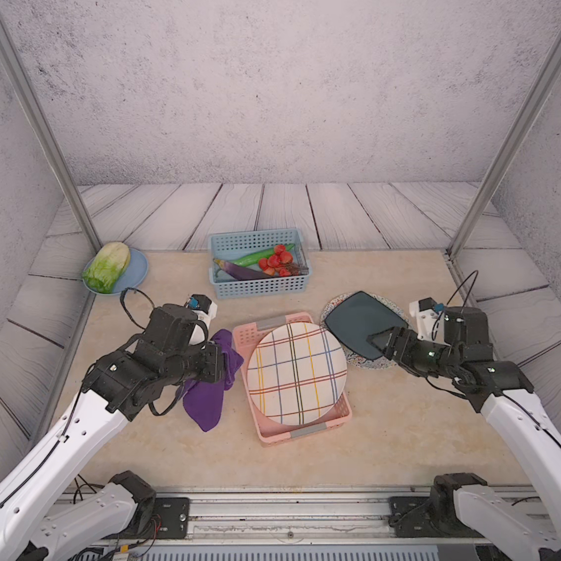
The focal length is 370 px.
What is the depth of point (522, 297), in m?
0.962
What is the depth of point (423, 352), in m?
0.679
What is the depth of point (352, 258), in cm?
123.4
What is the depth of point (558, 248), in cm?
84.4
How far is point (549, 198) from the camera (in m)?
0.866
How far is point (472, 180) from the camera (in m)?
1.077
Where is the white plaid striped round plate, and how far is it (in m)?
(297, 374), 0.905 m
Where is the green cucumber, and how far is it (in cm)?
(248, 261), 118.4 cm
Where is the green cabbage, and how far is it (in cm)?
(115, 257), 114.9 cm
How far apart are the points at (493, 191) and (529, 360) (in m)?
0.471
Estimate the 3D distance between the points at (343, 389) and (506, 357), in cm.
52.5
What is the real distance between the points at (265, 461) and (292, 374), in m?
0.204
